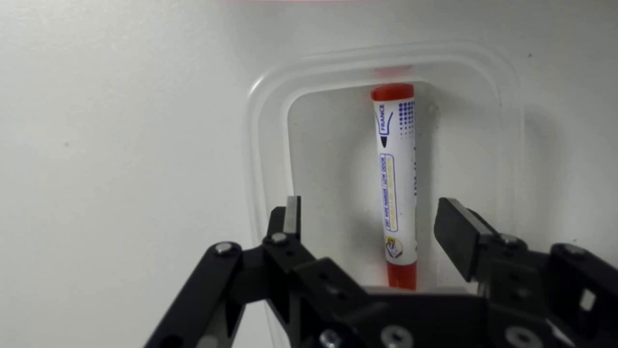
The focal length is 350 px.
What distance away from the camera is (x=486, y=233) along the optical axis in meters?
0.13

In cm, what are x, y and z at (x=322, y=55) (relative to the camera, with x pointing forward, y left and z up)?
(18.3, -0.6, 6.2)

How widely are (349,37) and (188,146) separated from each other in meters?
0.10

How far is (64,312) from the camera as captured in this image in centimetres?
22.5

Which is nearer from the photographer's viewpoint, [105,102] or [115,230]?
[105,102]

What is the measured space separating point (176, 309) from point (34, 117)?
16.7cm

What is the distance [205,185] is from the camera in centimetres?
20.2

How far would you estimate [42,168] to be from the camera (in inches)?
7.87

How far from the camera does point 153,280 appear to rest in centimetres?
21.9

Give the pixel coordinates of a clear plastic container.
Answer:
[270,144]

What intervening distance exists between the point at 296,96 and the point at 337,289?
0.395 feet

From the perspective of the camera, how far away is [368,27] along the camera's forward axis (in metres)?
0.18

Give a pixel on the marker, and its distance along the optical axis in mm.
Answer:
(399, 183), 180 mm

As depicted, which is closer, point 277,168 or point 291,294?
point 291,294

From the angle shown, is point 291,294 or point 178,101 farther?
point 178,101

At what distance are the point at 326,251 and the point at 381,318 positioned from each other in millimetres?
134

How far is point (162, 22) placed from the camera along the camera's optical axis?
179 mm

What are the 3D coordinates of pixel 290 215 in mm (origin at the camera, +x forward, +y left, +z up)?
(143, 8, -16)

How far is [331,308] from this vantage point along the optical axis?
86 millimetres
